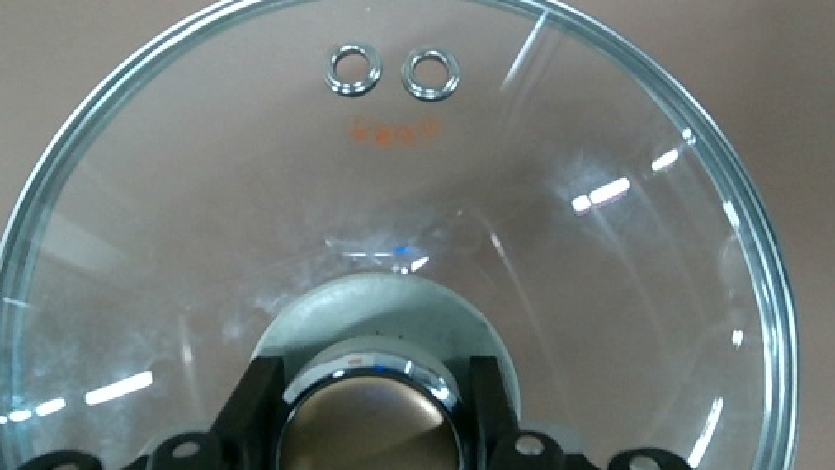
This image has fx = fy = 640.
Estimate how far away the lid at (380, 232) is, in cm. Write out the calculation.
Actual size ≈ 22.8 cm
Edge pixels: (15, 210), (779, 257)
Size in pixels = √((779 − 15)² + (257 − 210)²) = 765 px
Distance from the camera = focal length × actual size / size in pixels = 640 × 22.8 / 765 = 19.1 cm
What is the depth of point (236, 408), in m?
0.133
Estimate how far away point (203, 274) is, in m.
0.198
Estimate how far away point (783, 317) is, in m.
0.188
